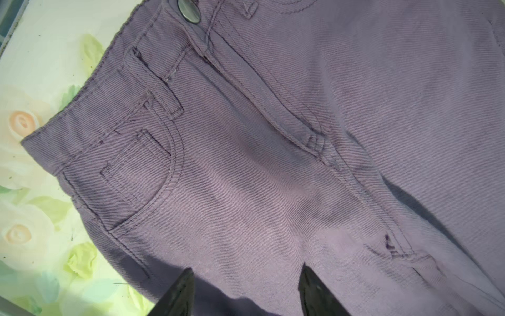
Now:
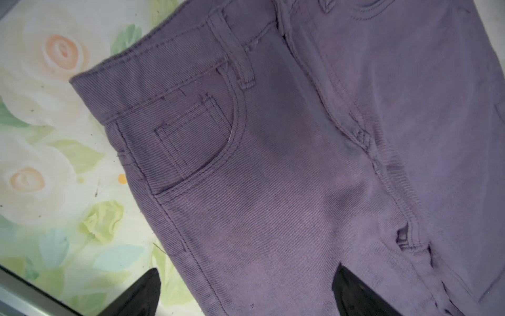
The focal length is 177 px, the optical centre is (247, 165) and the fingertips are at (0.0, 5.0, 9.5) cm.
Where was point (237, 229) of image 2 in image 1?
[196, 253]
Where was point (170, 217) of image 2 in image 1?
[128, 248]
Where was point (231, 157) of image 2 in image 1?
[175, 186]
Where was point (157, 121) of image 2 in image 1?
[102, 163]
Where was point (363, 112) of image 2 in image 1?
[315, 112]
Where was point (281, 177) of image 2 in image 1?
[233, 197]
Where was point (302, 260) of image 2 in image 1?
[273, 278]
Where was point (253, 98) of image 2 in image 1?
[185, 125]
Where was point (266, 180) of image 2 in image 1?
[218, 202]
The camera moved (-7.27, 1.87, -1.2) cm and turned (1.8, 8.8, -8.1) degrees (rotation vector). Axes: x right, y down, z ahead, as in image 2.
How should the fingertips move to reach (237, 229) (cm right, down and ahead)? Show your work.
Same point in image 1: (196, 253)
Lens distortion: small
Corrected for the turn = (196, 253) rotated by (-1.8, -8.8, 8.1) degrees = (150, 255)
Parallax in x = 150 - 237 = -87 px
Pixels from centre = 150 - 247 = -97 px
Depth = (focal length * move right - pixels from centre * move ahead) / parallax = (177 * (-7.27) - (-97) * (-1.2)) / (-87) = (-1286.79 - 116.4) / (-87) = -1403.19 / (-87) = 16.1 cm
Right of the camera: about -0.9 cm
Down from the camera: about 5.5 cm
From the fingertips = (right, down, depth) - fingertips = (-0.9, 5.5, 16.1) - (0.0, 5.0, 9.5) = (-0.9, 0.5, 6.6) cm
Between the fingers? no
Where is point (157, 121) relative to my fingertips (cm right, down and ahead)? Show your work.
Same point in image 1: (102, 163)
Lens distortion: small
Corrected for the turn = (102, 163) rotated by (-1.8, -8.8, 8.1) degrees = (52, 143)
Parallax in x = 52 - 157 = -105 px
Pixels from centre = 52 - 247 = -195 px
Depth = (focal length * move right - pixels from centre * move ahead) / parallax = (177 * (-7.27) - (-195) * (-1.2)) / (-105) = (-1286.79 - 234) / (-105) = -1520.79 / (-105) = 14.5 cm
Right of the camera: about -7.4 cm
Down from the camera: about -3.4 cm
From the fingertips = (right, down, depth) - fingertips = (-7.4, -3.4, 14.5) - (0.0, 5.0, 9.5) = (-7.4, -8.4, 5.0) cm
Between the fingers? no
